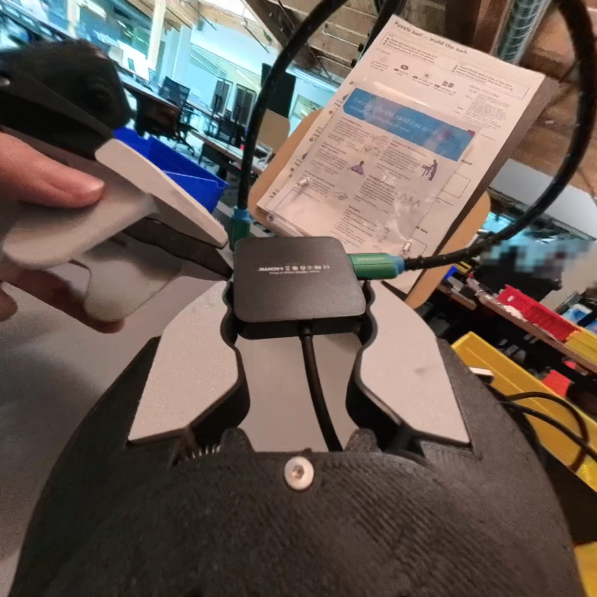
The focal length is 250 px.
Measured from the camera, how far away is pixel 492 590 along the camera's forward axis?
0.037 m

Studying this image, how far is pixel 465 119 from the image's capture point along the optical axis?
1.304ft

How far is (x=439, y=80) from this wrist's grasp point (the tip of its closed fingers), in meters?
0.511

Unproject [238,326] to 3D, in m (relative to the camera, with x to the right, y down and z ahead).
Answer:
(-0.026, 0.012, 0.108)

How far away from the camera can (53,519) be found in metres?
0.047

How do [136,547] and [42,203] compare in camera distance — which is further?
[42,203]

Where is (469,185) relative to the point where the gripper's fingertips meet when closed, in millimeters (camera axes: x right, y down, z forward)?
(258, -163, 233)

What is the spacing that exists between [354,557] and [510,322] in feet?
6.066

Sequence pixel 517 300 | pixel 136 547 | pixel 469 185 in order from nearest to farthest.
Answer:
pixel 136 547
pixel 469 185
pixel 517 300

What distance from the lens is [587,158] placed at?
4607 millimetres

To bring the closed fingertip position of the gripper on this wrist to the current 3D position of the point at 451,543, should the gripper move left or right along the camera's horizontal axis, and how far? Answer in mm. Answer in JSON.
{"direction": "right", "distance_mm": 25}

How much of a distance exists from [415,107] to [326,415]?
1.666 feet

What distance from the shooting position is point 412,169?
39.4 cm

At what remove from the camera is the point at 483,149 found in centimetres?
38.4

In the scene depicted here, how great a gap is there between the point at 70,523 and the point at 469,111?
1.926 feet

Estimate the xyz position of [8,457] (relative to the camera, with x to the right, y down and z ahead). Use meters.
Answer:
(-0.160, 0.088, 0.138)

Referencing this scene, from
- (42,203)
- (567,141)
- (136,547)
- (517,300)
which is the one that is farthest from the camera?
(567,141)

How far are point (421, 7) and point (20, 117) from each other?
19.057 ft

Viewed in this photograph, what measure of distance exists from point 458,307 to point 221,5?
716.0 cm

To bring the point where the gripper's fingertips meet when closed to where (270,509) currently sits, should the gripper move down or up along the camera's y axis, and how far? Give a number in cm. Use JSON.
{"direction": "down", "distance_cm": 4.6}

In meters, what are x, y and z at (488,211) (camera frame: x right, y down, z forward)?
(0.279, -0.128, 0.369)

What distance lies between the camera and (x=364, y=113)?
0.421 meters

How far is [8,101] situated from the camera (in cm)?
8.8

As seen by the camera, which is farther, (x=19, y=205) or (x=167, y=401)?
(x=19, y=205)

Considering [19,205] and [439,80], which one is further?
[439,80]

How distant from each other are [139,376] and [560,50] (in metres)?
4.844

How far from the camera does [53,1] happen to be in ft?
12.292
